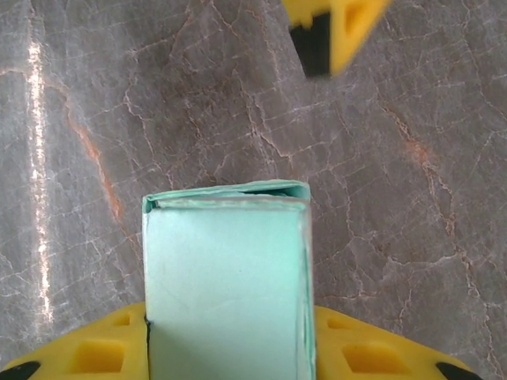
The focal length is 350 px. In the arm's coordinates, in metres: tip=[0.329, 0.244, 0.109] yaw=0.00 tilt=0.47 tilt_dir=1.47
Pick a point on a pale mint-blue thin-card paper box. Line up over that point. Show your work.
Pale mint-blue thin-card paper box: pixel (227, 249)
Going straight down, the gripper lands at: (236, 325)
Gap right in the picture ≈ -0.003 m
Gap up in the picture ≈ 0.023 m
Picture right, in the arm's axes = (cos(yaw), sin(yaw)) = (cos(0.00), sin(0.00)) = (1.000, 0.000)
Picture up, in the arm's axes = (-sin(yaw), cos(yaw)) = (0.000, 1.000)
Move = gap right * picture right + gap up * picture up = -0.003 * (1.000, 0.000) + 0.023 * (0.000, 1.000) = (-0.003, 0.023) m
Goal = tip + move = (0.329, 0.244) + (-0.003, 0.023) = (0.326, 0.267) m
Distance to move = sqrt((-0.003)^2 + 0.023^2) = 0.023 m
Lined up before moving (within 0.02 m)? 0.023 >= 0.02, so no
